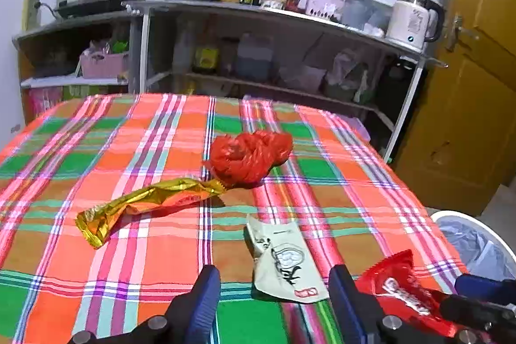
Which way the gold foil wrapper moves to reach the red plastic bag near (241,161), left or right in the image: right.
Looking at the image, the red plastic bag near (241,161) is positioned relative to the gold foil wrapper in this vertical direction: up.
